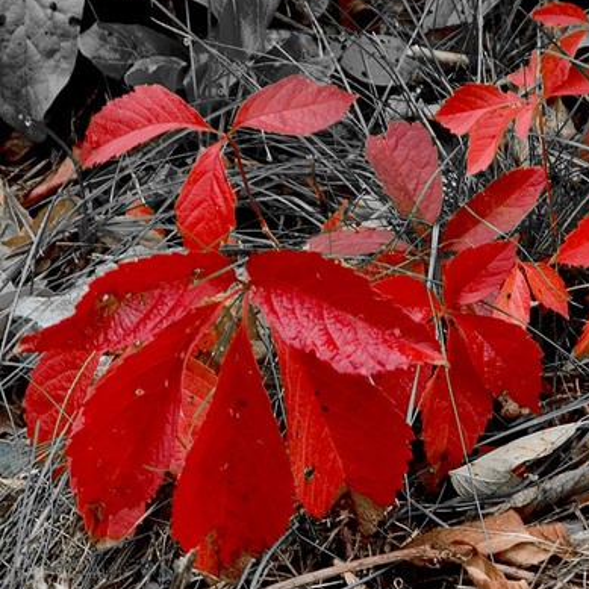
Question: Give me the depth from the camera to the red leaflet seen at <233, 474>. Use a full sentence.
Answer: The distance between the lens and the red leaflet seen at <233, 474> is 0.509 meters.

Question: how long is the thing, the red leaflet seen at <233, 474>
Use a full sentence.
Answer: The true length of the red leaflet seen at <233, 474>, not its pixel size, is 0.090 meters.

